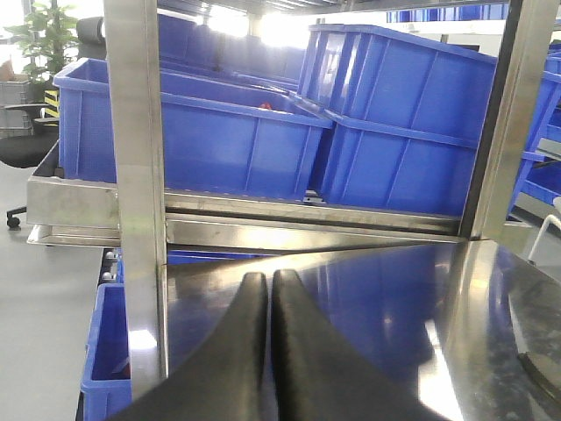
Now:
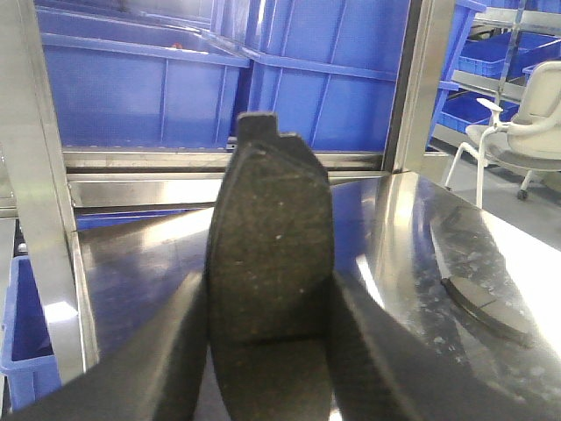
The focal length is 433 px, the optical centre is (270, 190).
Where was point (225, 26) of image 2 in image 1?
[312, 90]
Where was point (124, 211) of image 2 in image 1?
[208, 251]
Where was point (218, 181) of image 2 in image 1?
[294, 230]
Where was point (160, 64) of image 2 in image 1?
[251, 122]
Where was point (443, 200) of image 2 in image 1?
[525, 273]
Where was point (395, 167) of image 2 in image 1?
[473, 234]
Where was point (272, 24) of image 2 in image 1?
[356, 90]
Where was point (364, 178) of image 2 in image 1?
[439, 242]
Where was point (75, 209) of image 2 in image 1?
[168, 244]
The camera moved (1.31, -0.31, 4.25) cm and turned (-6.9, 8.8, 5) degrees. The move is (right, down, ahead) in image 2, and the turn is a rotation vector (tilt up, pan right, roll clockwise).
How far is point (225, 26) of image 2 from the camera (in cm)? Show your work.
In image 1: (312, 90)
Lens distortion: small
With the camera's turn undone = (312, 90) rotated by (6.9, -8.8, -5) degrees = (234, 33)
Parallax in x = 234 − 225 = 9 px, too small to triangulate
Depth by eye ≈ 89.2 cm
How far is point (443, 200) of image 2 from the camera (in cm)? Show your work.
In image 1: (525, 273)
Lens distortion: small
With the camera's turn undone = (525, 273) rotated by (6.9, -8.8, -5) degrees = (443, 198)
Parallax in y = 198 − 200 = -2 px, too small to triangulate
Depth by eye ≈ 73.6 cm
